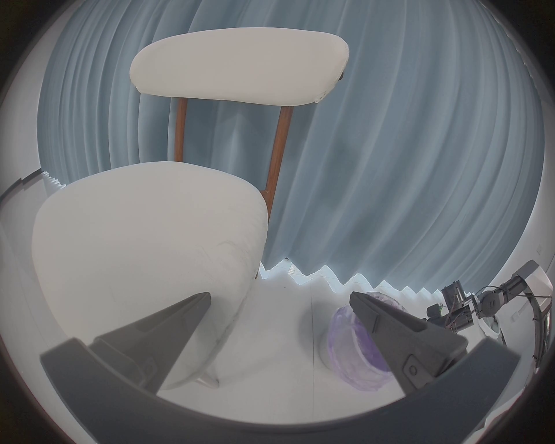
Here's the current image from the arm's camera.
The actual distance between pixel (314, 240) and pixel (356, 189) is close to 25.3 cm.
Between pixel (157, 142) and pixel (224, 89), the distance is 31.3 cm.
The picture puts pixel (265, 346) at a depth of 40.7 cm.
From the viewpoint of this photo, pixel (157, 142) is 38.2 cm away.
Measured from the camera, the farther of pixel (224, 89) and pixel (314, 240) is pixel (314, 240).
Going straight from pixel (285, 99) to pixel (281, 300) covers 64.0 cm.
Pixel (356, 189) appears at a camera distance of 42.4 cm.
